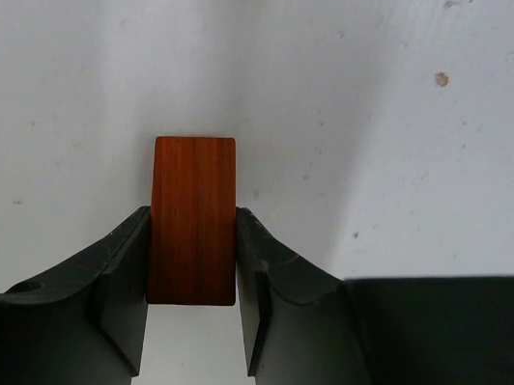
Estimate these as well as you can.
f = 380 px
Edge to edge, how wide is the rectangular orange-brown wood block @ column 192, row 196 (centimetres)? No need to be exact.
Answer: 3 centimetres
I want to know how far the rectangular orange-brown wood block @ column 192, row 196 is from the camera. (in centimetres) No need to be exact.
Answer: 13 centimetres
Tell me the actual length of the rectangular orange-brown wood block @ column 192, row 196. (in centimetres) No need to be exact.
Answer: 6 centimetres
